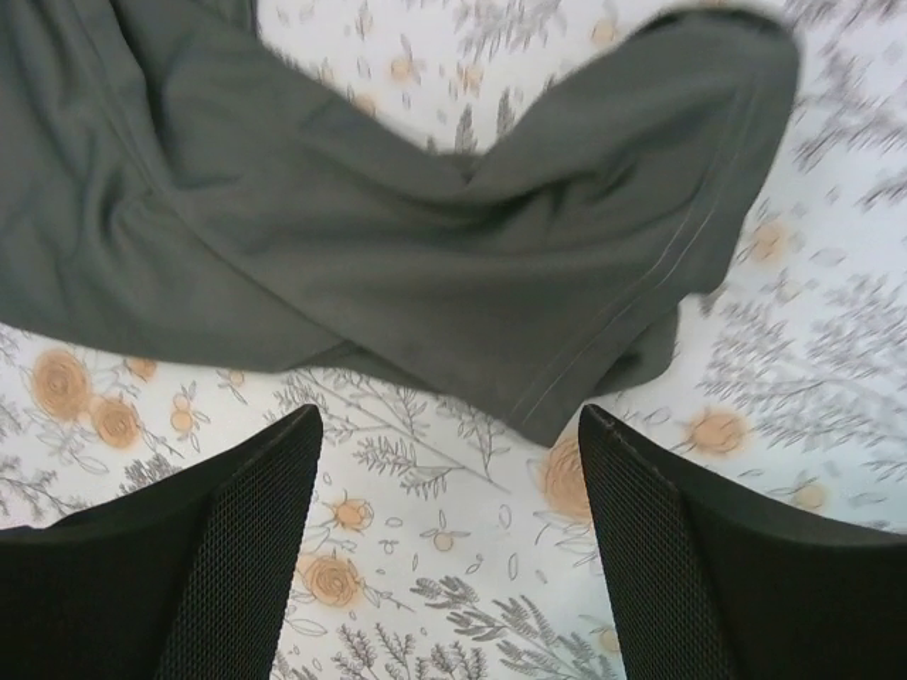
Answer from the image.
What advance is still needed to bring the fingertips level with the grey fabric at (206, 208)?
12.5 cm

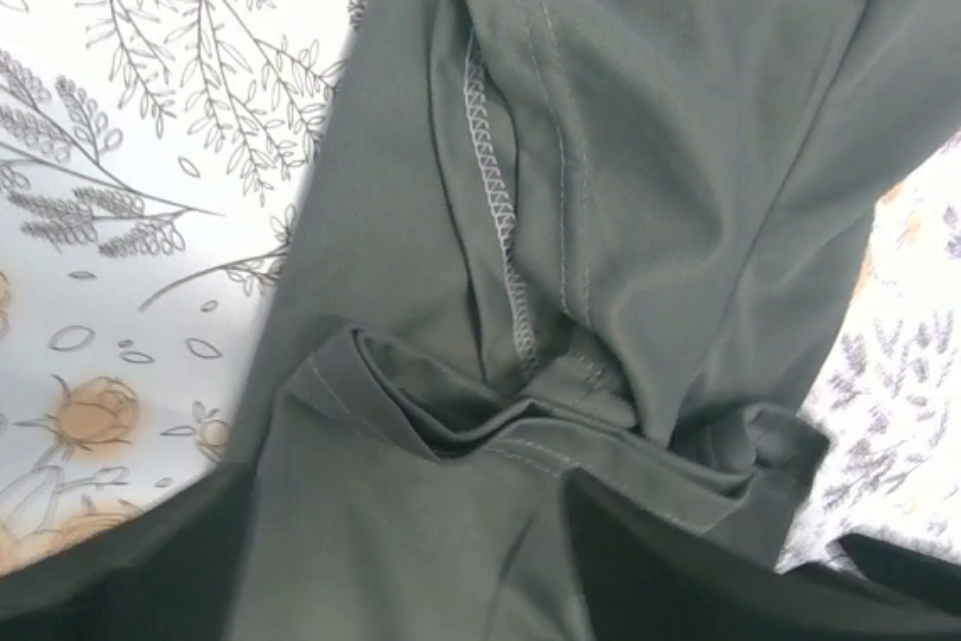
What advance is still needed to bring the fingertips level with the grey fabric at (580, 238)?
6.9 cm

